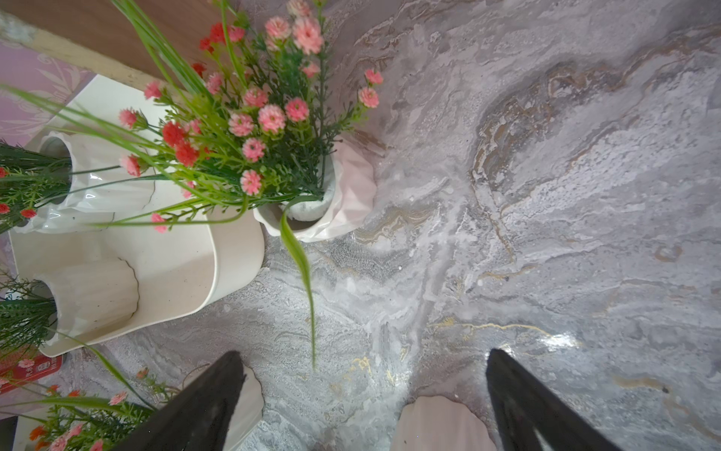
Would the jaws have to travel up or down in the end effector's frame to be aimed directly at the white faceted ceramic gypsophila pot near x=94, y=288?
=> Down.
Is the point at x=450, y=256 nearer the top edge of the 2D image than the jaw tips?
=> Yes.
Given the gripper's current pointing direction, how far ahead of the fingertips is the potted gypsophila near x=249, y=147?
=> Roughly 2.0in.
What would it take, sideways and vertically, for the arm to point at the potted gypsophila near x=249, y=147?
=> 2.0in left and 2.6in up.
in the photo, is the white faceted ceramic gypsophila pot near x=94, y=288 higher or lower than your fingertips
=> Higher.
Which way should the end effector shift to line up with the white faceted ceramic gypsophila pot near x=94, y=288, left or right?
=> Left.
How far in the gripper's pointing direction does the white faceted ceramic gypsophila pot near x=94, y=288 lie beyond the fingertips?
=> Roughly 7.6in.
